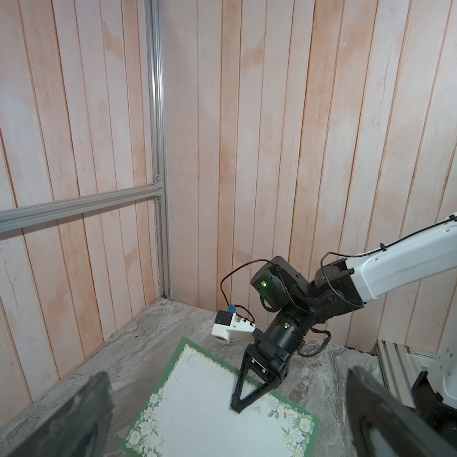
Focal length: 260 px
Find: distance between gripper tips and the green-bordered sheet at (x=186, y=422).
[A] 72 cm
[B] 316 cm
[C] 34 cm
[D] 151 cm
C
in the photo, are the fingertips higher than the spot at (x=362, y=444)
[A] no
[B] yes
B
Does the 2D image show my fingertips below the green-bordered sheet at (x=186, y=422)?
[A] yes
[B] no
B
